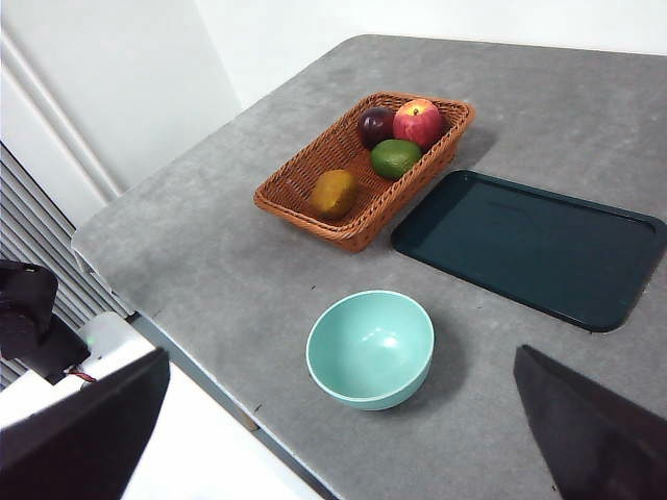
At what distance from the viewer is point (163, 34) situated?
1.424 m

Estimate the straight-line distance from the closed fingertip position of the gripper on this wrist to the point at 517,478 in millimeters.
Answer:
322

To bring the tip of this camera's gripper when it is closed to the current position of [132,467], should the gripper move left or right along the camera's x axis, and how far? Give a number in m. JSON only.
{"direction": "left", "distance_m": 0.048}

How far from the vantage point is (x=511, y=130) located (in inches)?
27.05

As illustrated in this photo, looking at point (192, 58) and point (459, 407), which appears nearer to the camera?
point (459, 407)

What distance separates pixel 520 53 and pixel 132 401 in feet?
2.950

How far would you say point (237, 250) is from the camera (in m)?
0.664

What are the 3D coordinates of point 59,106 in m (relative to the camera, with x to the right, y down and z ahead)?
(-0.790, -0.398, 1.323)

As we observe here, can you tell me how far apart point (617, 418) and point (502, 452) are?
1.127 ft

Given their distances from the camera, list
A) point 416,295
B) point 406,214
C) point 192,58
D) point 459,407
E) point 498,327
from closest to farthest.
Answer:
point 459,407 < point 498,327 < point 416,295 < point 406,214 < point 192,58

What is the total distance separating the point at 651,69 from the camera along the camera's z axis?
70.0 cm

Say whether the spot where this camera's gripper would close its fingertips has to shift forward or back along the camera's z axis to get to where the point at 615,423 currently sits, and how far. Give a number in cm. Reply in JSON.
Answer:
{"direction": "back", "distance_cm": 4.0}

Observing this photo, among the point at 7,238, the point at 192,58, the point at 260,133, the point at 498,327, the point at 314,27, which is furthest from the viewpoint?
the point at 192,58

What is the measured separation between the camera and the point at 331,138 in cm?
70.2

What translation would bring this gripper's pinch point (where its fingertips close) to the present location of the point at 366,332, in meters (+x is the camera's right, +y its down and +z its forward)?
(0.024, 0.057, 0.359)

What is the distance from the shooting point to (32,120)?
1291 millimetres

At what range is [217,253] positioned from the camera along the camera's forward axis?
0.669 m

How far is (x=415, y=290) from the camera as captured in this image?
0.531 meters

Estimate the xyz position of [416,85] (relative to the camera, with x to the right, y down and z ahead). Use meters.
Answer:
(0.135, -0.296, 0.856)

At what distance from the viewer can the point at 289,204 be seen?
67.3 centimetres

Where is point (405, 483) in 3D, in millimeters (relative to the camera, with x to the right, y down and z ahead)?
(53, 195, 392)

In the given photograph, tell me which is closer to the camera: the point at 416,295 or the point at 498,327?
the point at 498,327

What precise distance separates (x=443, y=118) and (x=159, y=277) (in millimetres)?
460

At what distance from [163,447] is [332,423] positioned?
0.179 metres

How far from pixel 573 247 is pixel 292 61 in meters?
1.068

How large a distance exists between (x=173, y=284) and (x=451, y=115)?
451mm

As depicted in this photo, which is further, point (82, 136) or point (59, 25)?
point (82, 136)
